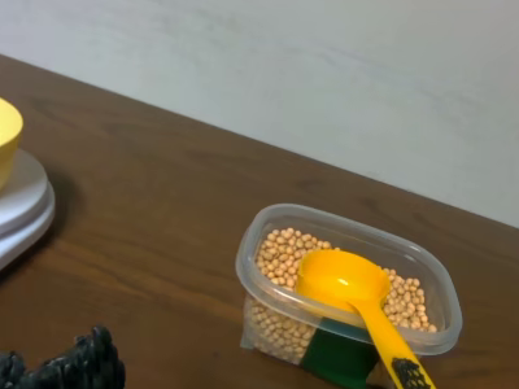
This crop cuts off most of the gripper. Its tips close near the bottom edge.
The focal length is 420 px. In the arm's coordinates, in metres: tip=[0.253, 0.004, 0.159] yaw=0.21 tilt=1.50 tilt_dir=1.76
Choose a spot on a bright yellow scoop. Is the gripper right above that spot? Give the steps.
Bright yellow scoop: at (343, 280)
Where the gripper would land: below the picture
Gap right in the picture ≈ 0.047 m
Gap up in the picture ≈ 0.179 m
Picture right, in the arm's axes = (cos(yaw), sin(yaw)) = (cos(0.21), sin(0.21)) = (0.978, 0.208)
Picture up, in the arm's axes = (-sin(yaw), cos(yaw)) = (-0.208, 0.978)
Move = gap right × picture right + gap up × picture up = 0.047 × (0.978, 0.208) + 0.179 × (-0.208, 0.978) = (0.009, 0.185) m
New position = tip + move = (0.253, 0.004) + (0.009, 0.185) = (0.262, 0.189) m
Length of the move = √(0.009² + 0.185²) = 0.185 m
Lined up (within 0.02 m)? 0.185 ≥ 0.02, so no
